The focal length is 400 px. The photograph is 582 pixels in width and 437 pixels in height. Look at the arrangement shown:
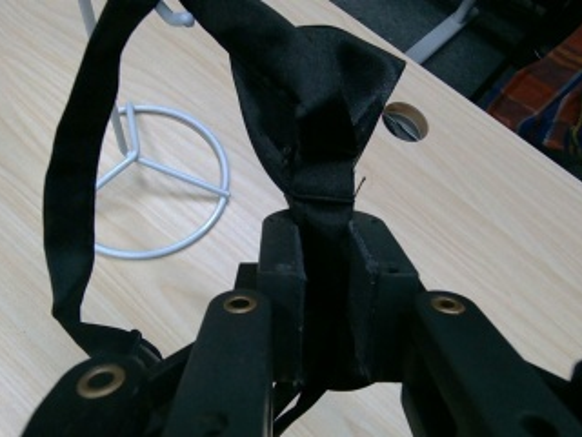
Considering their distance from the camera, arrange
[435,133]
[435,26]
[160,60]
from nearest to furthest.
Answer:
1. [160,60]
2. [435,133]
3. [435,26]

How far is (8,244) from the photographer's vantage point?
0.875 ft

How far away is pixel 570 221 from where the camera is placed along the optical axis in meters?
0.38

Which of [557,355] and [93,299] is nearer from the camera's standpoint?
[93,299]

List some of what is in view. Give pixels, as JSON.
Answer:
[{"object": "black bow tie", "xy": [313, 101]}]

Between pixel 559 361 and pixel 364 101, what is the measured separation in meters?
0.33

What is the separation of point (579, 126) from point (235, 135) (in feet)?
2.67

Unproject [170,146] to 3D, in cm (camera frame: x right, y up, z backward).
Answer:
(-10.0, 5.9, -32.5)

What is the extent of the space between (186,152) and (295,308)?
0.27m

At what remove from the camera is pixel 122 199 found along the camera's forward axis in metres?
0.30

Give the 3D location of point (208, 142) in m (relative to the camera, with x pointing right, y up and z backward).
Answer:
(-0.070, 0.064, -0.333)

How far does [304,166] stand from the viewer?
9.4 cm

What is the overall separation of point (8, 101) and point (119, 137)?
0.13m

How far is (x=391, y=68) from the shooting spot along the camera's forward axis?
3.80 inches

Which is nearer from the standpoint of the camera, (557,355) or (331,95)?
(331,95)

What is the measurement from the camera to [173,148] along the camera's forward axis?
32.5cm

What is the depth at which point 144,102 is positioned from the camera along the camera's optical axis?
33.8cm

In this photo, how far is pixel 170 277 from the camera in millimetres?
280
